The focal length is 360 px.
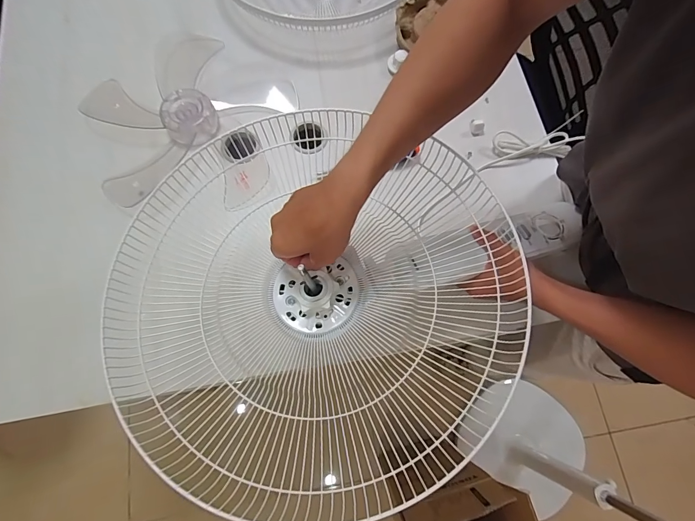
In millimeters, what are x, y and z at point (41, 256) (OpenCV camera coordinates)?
(-524, -7, 623)

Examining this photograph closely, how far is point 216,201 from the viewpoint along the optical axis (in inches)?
23.85

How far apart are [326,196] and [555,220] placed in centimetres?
38.4

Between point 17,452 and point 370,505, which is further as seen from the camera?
point 17,452

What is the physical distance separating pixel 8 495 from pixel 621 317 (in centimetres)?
159.8

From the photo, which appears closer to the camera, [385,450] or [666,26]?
[666,26]

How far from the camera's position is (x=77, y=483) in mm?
1111

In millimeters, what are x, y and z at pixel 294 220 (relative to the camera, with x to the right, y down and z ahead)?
(-52, -39, 355)

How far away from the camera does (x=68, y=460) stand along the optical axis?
3.705 ft

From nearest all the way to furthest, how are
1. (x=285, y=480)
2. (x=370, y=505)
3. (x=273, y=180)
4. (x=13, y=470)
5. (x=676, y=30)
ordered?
(x=676, y=30) < (x=370, y=505) < (x=285, y=480) < (x=273, y=180) < (x=13, y=470)

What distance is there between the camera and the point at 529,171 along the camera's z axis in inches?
25.79

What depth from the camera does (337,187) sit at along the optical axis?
333mm

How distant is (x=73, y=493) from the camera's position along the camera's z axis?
3.602 ft

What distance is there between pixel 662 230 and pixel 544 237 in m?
0.245

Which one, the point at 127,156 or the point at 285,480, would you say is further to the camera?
the point at 127,156

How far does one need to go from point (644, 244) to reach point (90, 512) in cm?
150.4

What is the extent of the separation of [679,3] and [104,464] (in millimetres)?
1570

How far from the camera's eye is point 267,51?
71.3 centimetres

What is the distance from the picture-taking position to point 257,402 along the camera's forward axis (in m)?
0.386

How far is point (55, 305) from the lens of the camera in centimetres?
60.8

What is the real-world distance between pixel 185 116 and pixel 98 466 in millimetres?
1149

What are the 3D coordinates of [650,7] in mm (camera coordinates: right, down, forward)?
(213, -178, 253)

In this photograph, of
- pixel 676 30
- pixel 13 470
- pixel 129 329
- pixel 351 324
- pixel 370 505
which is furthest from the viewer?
pixel 13 470
